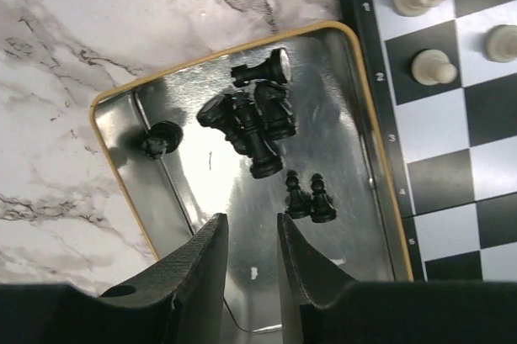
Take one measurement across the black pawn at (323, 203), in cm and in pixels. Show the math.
Actual size ≈ 2.3 cm
Opposite edges: (323, 182), (323, 222)
Apparent size = 222 - 182 = 40 px
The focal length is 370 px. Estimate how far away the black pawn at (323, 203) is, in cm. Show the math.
Depth = focal length × actual size / apparent size = 370 × 2.3 / 40 = 21.3 cm
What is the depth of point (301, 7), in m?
0.177
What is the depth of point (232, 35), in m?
0.184
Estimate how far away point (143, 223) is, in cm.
17.5
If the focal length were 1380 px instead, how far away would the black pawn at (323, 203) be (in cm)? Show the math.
Depth = focal length × actual size / apparent size = 1380 × 2.3 / 40 = 79.3 cm
